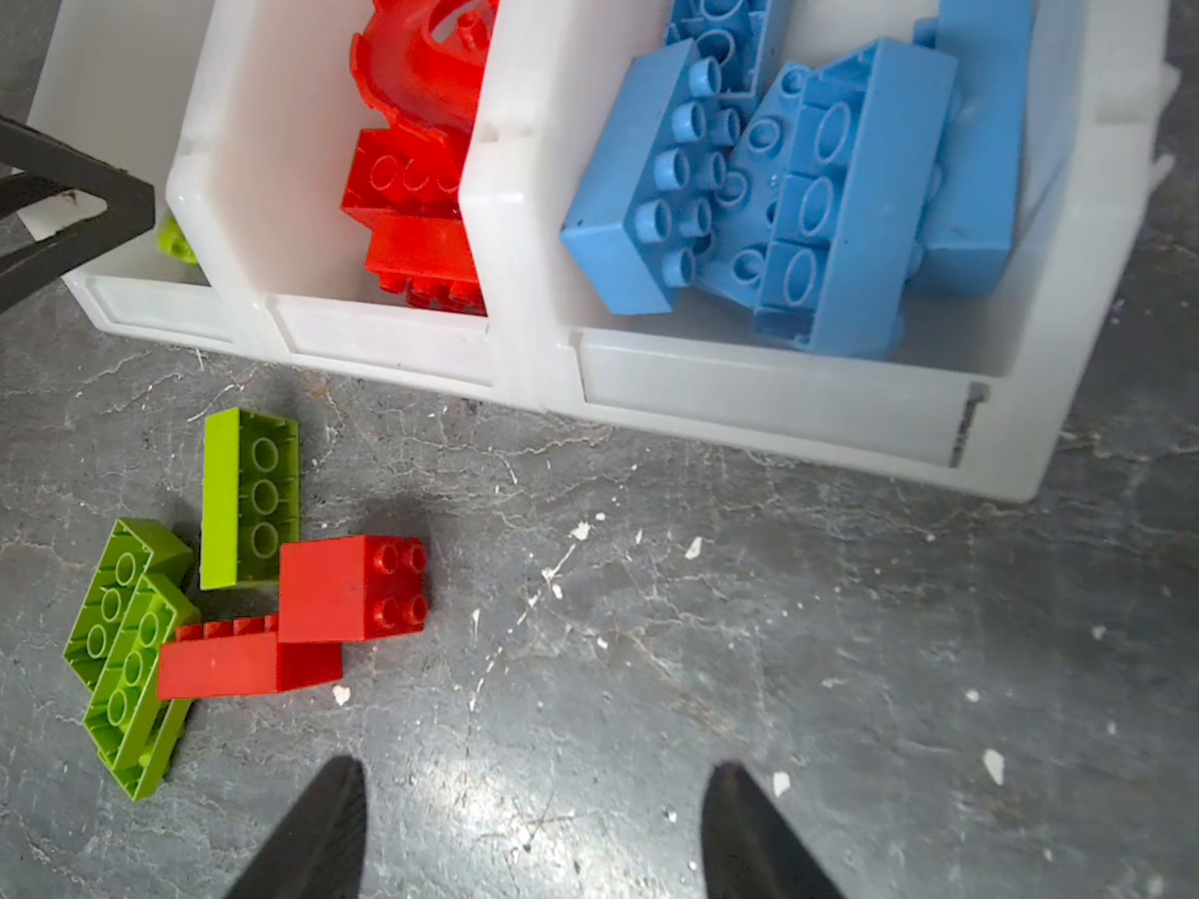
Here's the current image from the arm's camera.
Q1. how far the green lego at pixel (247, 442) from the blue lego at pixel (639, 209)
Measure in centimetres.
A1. About 18.2 centimetres

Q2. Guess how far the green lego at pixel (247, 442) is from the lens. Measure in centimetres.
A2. About 26.2 centimetres

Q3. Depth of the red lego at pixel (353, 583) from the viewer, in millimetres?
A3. About 217 millimetres

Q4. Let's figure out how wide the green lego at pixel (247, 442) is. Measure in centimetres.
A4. About 3.6 centimetres

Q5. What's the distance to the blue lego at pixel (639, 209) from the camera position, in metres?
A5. About 0.159 metres

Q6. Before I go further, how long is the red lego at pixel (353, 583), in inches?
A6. About 1.9 inches

